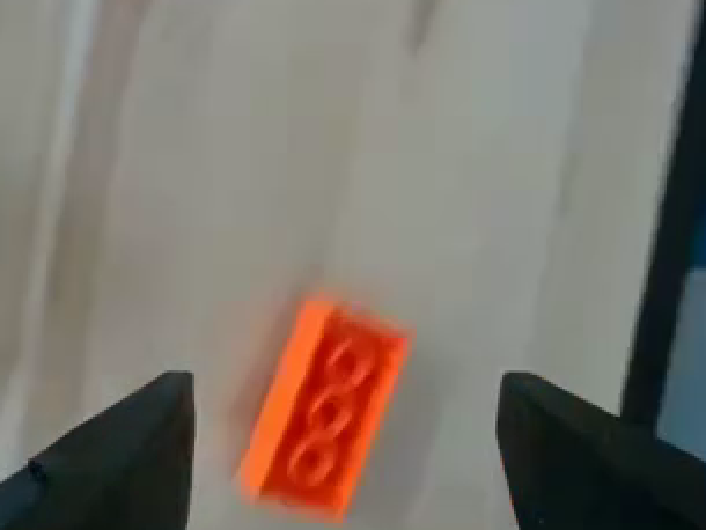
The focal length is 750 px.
<question>Determine whether the orange block is wider than 3.3 in. (yes/no)</question>
<answer>No</answer>
<question>How far is the orange block from me, looking through this camera? Roughly is fine.</question>
<answer>About 9 in</answer>
